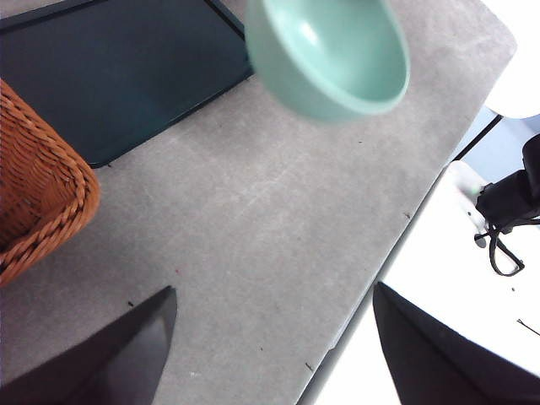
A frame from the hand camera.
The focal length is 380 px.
Between the basket seen at (x=34, y=203) and the bowl seen at (x=329, y=55), which sits closer to the tool tip?
A. the bowl B. the basket
Answer: B
How do I reposition the tool tip sideways and up or down so it's aimed at the tray seen at (x=110, y=76)?
A. left by 15.9 centimetres, up by 5.6 centimetres B. right by 15.9 centimetres, up by 5.6 centimetres C. left by 15.9 centimetres, down by 5.6 centimetres D. right by 15.9 centimetres, down by 5.6 centimetres
Answer: A
Along the direction of approach, how far does the tray seen at (x=110, y=76) lie ahead of the tips?
A. 28.3 centimetres B. 20.1 centimetres
Answer: A
